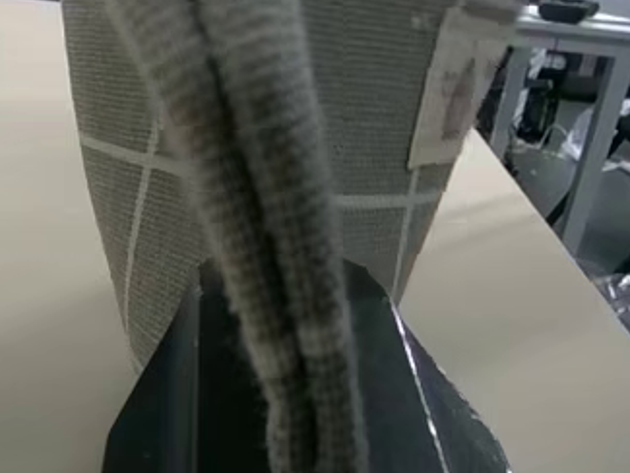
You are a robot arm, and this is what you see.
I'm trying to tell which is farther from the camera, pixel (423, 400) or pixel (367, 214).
Pixel (367, 214)
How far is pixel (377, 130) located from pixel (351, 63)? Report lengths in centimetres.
1.2 centimeters
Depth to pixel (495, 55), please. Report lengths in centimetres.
12.9 centimeters
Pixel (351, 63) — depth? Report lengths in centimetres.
11.5 centimeters
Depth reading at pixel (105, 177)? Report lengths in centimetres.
12.4 centimeters
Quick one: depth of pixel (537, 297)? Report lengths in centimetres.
28.6 centimeters
